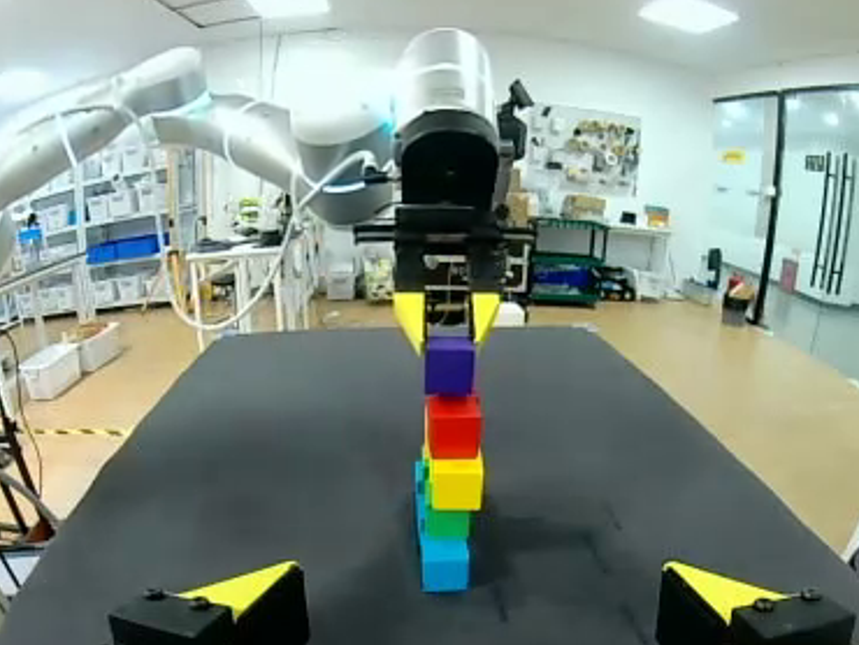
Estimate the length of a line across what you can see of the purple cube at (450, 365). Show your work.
Physical span: about 3.6 cm
Endpoints: (450, 337), (450, 395)
Apparent span = 395 - 337 = 58 px
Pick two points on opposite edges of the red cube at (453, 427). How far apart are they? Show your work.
Physical span: about 3.7 cm
Endpoints: (452, 398), (456, 459)
Apparent span = sqrt((456 - 452)^2 + (459 - 398)^2) = 61 px
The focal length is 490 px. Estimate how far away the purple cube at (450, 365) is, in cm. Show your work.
Depth = focal length * physical span / apparent span = 490 * 3.6 / 58 = 30.4 cm
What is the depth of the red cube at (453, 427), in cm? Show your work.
Depth = focal length * physical span / apparent span = 490 * 3.7 / 61 = 29.7 cm
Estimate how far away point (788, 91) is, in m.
3.250
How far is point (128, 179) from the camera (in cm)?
315.2
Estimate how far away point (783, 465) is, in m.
1.936
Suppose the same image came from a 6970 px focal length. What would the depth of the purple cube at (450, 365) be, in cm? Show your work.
Depth = focal length * physical span / apparent span = 6970 * 3.6 / 58 = 432.6 cm
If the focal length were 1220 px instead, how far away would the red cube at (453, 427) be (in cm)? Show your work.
Depth = focal length * physical span / apparent span = 1220 * 3.7 / 61 = 74.0 cm
